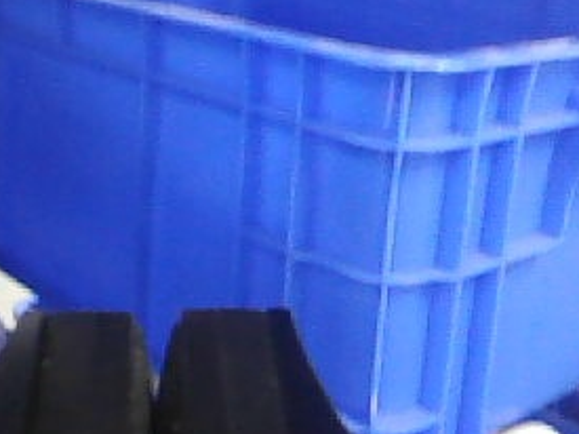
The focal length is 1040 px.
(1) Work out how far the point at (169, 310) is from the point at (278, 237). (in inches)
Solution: 3
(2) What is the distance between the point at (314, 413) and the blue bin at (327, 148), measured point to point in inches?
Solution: 11
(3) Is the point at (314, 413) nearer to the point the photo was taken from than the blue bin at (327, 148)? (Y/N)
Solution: Y
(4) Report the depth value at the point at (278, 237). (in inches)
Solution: 16
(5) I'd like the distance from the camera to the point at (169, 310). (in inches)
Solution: 18
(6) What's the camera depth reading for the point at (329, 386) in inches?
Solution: 16
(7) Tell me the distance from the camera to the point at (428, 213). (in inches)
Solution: 15
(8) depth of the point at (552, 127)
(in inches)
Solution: 16
